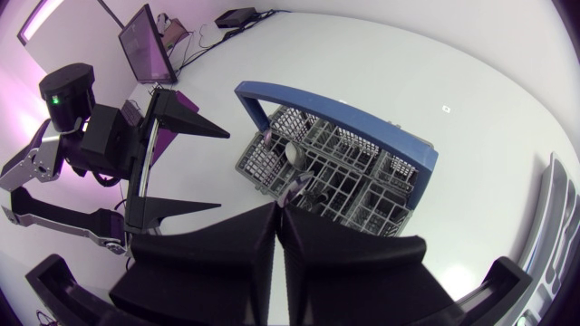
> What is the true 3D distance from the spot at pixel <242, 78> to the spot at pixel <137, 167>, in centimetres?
49.1 cm
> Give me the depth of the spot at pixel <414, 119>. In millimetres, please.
339 mm
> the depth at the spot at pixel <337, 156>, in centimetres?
23.5 cm
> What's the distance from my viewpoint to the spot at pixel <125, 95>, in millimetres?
1675 mm
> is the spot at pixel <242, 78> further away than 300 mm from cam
Yes
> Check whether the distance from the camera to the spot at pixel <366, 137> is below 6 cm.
No
